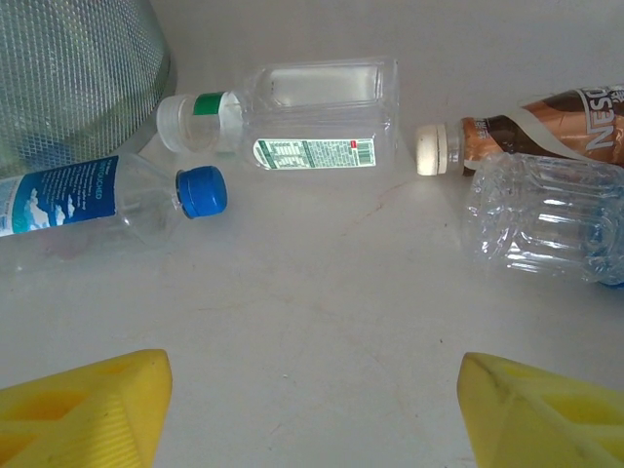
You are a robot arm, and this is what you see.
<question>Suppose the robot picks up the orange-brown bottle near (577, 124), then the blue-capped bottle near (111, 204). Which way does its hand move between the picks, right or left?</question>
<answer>left</answer>
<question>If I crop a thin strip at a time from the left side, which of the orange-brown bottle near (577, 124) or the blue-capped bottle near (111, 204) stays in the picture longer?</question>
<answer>the orange-brown bottle</answer>
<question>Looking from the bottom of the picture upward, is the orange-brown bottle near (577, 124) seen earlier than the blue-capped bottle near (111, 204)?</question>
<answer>no</answer>
